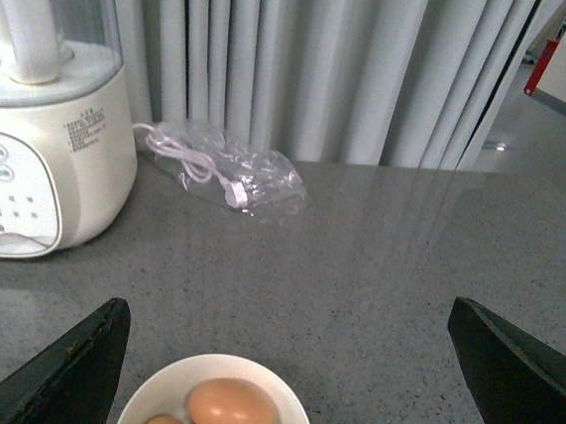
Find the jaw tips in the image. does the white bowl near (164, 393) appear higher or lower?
lower
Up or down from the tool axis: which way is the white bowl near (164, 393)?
down
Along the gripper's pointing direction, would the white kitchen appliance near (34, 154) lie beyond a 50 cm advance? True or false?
false
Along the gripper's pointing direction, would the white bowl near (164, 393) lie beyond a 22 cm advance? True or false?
false
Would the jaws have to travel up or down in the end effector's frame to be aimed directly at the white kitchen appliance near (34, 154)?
down
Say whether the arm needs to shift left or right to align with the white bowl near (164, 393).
left
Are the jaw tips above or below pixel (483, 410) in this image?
above
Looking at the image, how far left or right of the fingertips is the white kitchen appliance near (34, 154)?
18.0 cm to the left
